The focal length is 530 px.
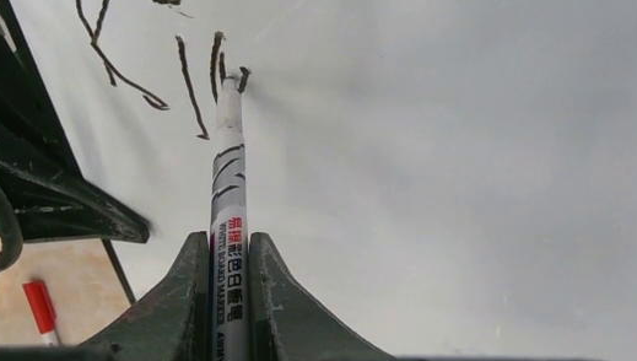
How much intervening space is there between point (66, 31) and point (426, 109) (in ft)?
0.419

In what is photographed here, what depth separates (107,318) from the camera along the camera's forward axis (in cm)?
39.0

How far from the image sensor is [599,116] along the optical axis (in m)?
0.167

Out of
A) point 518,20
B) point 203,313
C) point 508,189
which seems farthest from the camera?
point 508,189

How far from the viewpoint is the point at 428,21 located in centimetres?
15.4

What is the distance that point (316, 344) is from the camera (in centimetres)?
7.5

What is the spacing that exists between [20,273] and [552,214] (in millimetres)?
378

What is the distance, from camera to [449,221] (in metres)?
0.217

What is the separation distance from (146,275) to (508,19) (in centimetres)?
24.5

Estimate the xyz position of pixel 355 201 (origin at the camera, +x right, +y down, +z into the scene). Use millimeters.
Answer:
(14, 9, 220)

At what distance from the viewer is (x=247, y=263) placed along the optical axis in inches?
4.47

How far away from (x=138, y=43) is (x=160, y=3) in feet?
0.069

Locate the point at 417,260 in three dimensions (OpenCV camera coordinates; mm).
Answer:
(43, 35, 242)

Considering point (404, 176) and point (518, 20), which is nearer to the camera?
point (518, 20)

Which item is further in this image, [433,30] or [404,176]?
[404,176]

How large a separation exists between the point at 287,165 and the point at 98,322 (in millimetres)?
265

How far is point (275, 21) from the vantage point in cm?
16.2

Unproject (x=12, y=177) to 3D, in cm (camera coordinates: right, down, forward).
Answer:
(-14.0, -0.1, 22.7)

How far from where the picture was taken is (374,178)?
207mm

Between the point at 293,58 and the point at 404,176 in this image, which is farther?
the point at 404,176

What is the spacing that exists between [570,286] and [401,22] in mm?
142

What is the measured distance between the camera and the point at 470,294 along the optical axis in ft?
0.830

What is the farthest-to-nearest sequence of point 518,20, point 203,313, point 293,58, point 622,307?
point 622,307, point 293,58, point 518,20, point 203,313
